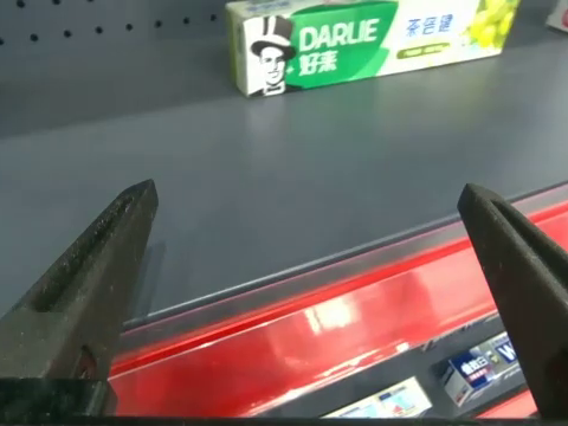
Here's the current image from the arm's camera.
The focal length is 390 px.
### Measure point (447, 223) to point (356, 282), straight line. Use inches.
1.7 in

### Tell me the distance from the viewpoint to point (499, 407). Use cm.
50.8 cm

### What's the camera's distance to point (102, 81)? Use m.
0.255 m

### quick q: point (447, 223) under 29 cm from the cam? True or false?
true

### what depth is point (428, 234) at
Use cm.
14.4 cm

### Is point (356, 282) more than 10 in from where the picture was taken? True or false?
false

